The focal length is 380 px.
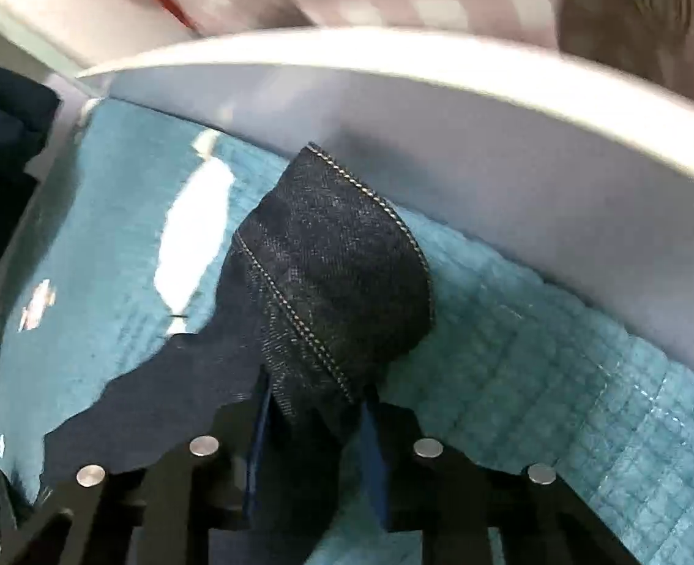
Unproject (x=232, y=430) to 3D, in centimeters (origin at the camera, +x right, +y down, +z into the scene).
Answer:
(-2.8, 3.7, 8.6)

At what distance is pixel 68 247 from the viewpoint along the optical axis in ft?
1.175

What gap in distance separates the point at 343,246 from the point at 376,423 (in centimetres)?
5.6

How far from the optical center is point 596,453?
0.096m

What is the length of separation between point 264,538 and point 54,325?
36.1 cm

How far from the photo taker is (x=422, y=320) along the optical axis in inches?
4.96

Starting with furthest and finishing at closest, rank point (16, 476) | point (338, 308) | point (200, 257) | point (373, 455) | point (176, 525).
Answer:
point (16, 476) → point (200, 257) → point (338, 308) → point (373, 455) → point (176, 525)

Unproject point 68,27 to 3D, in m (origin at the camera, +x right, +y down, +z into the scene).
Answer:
(-0.542, -0.520, 0.468)

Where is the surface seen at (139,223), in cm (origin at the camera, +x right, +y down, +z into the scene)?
(-17.0, -4.9, 27.5)

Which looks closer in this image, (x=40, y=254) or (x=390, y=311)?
(x=390, y=311)

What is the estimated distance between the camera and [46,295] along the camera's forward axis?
365 millimetres

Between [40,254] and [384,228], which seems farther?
[40,254]

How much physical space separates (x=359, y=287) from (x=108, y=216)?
317 mm

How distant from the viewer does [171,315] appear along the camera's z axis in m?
0.216

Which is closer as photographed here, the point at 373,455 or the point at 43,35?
the point at 373,455

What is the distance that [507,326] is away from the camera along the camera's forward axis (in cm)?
12.0

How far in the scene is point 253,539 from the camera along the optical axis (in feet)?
0.398

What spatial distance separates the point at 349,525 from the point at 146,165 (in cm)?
32.9

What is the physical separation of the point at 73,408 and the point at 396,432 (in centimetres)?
31.0

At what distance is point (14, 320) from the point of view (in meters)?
0.435

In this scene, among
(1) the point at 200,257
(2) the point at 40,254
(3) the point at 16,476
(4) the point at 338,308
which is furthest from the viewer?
(2) the point at 40,254

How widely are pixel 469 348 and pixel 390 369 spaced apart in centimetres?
3.0

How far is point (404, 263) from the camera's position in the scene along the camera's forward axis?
4.70 inches
